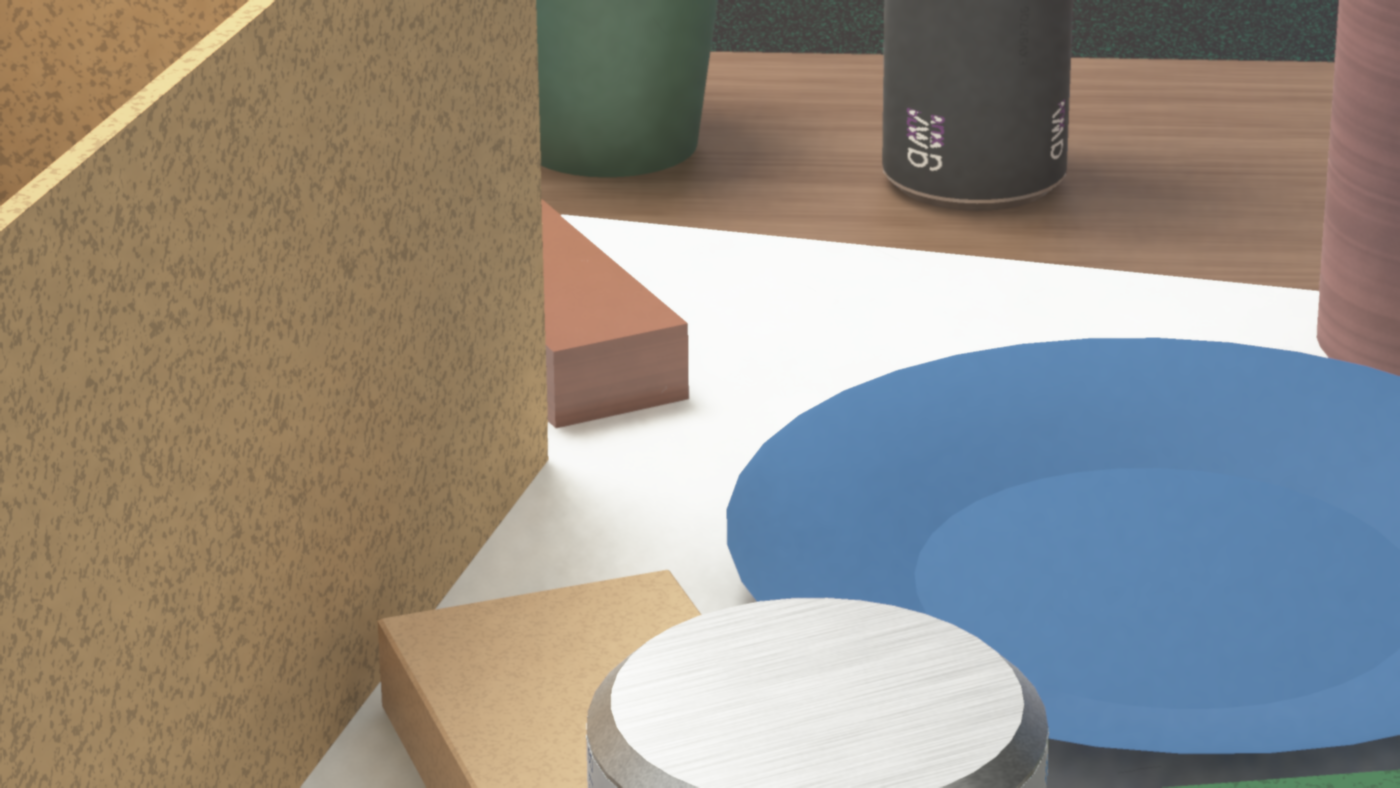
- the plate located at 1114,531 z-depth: 88.3 cm
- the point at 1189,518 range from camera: 88.8 cm
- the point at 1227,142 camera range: 111.6 cm
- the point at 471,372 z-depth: 86.4 cm
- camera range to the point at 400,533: 83.1 cm
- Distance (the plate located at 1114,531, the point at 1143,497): 1.9 cm
